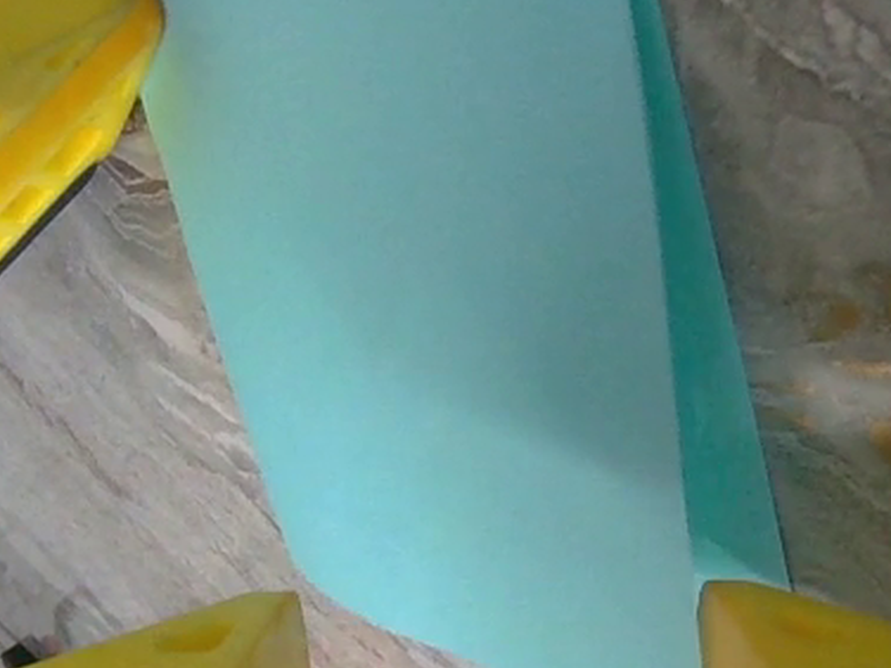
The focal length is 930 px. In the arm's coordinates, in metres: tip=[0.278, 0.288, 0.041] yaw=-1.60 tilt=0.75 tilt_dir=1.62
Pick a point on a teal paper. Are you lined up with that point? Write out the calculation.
Teal paper: at (408, 103)
Spot straight below the gripper: (643, 505)
Offset right in the picture ≈ -0.034 m
Offset up in the picture ≈ 0.043 m
Picture right, in the arm's axes = (cos(yaw), sin(yaw)) = (cos(-1.60), sin(-1.60)) = (-0.029, -1.000)
Picture up, in the arm's axes = (-sin(yaw), cos(yaw)) = (1.000, -0.029)
Move = offset right × picture right + offset up × picture up = -0.034 × (-0.029, -1.000) + 0.043 × (1.000, -0.029) = (0.044, 0.033) m
Target = tip + move = (0.278, 0.288) + (0.044, 0.033) = (0.322, 0.321) m
Distance to move = √(0.044² + 0.033²) = 0.055 m
Lined up (within 0.02 m)? 0.055 ≥ 0.02, so no
